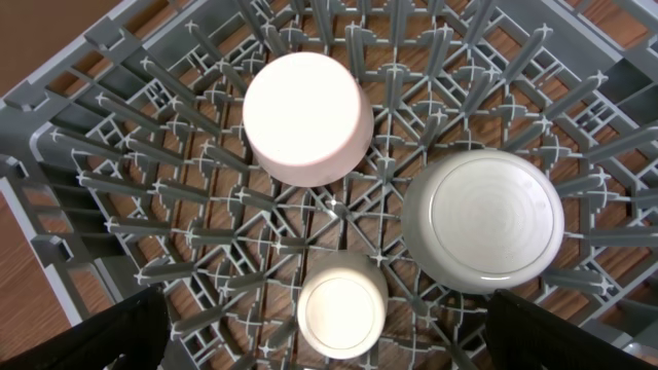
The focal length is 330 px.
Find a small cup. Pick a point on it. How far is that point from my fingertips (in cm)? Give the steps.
Where the fingertips would meet: at (325, 305), depth ≈ 9.5 cm
Small cup: at (341, 310), depth ≈ 21.5 cm
Ahead = object depth - fingertip depth = 21.5 - 9.5 = 12.0 cm
Right of the fingertips ≈ 1.0 cm
Down from the fingertips ≈ 4.8 cm
Total distance = √(ahead² + right² + down²) = √(12.0² + 1.0² + 4.8²) = 13.0 cm
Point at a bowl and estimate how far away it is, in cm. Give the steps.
Position in the image: (306, 115)
Opposite edges: (277, 59), (337, 179)
Span in the image = √((337 - 277)² + (179 - 59)²) = 134 px
True span ≈ 11.3 cm
Depth = focal length × true span / span in the image = 330 × 11.3 / 134 = 27.8 cm
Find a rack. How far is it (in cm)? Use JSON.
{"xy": [104, 154], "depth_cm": 35.5}
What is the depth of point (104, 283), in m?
0.30
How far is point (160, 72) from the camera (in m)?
0.31
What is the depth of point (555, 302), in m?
0.29
